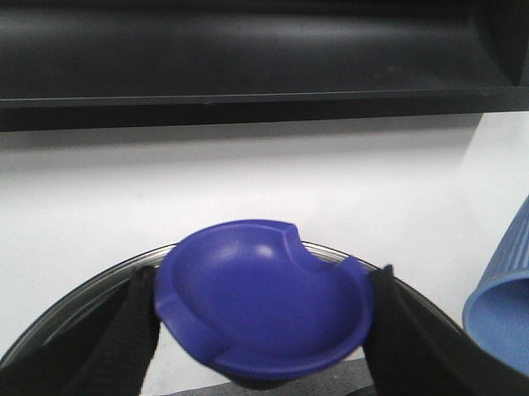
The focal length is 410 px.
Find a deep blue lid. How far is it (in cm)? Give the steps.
Location: (259, 309)
Endpoints: (155, 300), (373, 300)
Size in the image = 373 − 155 = 218 px
Real size ≈ 5.5 cm
Distance = focal length × real size / size in the image = 410 × 5.5 / 218 = 10.3 cm
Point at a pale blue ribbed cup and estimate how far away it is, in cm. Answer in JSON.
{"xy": [497, 308], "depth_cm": 19.4}
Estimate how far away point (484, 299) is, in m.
0.191
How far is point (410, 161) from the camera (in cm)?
43.9
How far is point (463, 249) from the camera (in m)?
0.487
